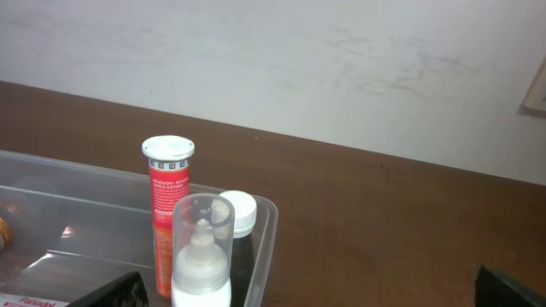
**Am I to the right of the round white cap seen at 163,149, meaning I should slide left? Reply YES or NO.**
YES

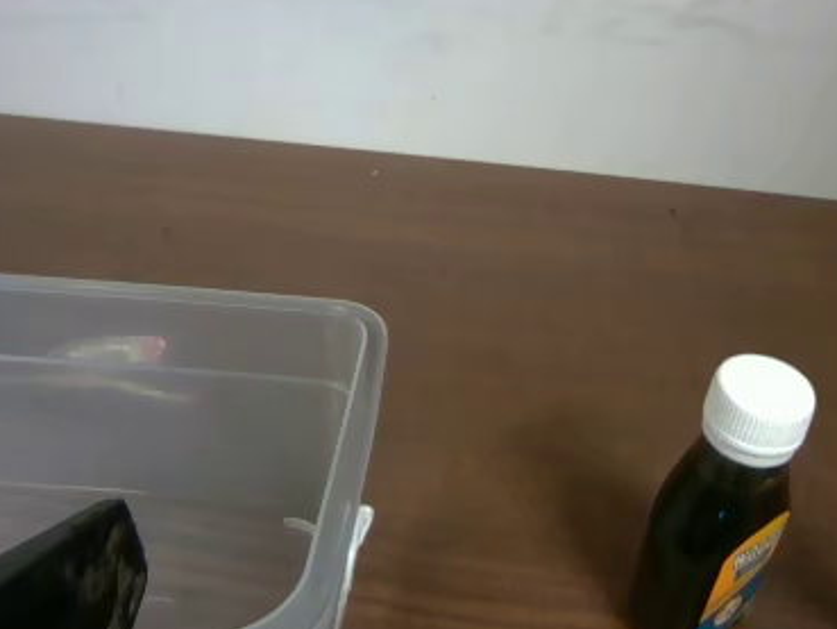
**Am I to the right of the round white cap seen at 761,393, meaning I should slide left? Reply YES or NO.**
NO

